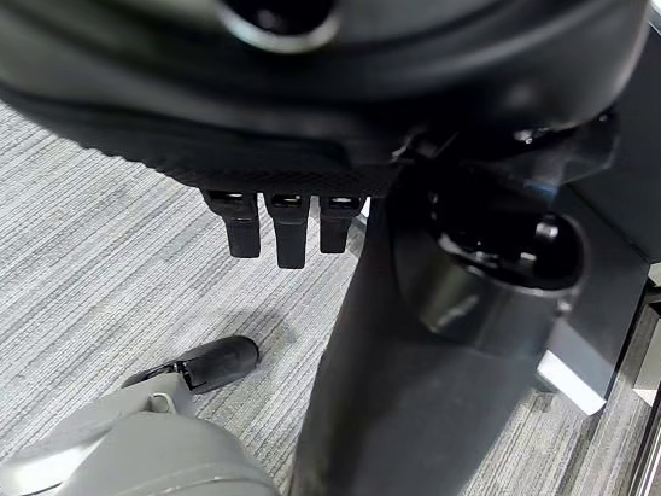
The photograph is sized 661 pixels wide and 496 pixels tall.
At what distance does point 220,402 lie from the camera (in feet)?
1.91

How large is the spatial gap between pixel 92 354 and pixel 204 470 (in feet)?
1.75

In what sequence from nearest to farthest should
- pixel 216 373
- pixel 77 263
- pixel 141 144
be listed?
pixel 141 144 < pixel 216 373 < pixel 77 263

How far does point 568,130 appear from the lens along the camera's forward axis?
0.06 m

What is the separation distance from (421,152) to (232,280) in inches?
23.54

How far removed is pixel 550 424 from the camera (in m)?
0.69

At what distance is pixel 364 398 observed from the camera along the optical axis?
3.09 inches

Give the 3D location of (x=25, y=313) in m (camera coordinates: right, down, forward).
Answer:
(-0.457, 0.098, 0.555)

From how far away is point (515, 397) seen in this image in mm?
71

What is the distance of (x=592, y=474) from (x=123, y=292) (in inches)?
36.55

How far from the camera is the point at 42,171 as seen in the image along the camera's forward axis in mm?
602

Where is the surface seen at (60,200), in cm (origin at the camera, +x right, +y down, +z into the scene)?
(-43.3, -7.5, 60.0)

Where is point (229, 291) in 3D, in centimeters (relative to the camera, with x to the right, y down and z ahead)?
(-17.2, 7.4, 62.4)

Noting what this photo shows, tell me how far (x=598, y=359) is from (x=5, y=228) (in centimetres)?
95.0

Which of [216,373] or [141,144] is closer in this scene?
[141,144]

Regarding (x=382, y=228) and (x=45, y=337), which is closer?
(x=382, y=228)

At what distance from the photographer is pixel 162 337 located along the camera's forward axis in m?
0.59

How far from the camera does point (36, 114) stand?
5.7 cm

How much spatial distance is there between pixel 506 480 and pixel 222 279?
630 mm

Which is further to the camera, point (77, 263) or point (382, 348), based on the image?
point (77, 263)

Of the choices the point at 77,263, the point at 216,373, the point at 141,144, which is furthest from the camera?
the point at 77,263

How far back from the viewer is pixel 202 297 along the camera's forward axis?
0.61m

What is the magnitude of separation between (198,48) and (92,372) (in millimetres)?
653
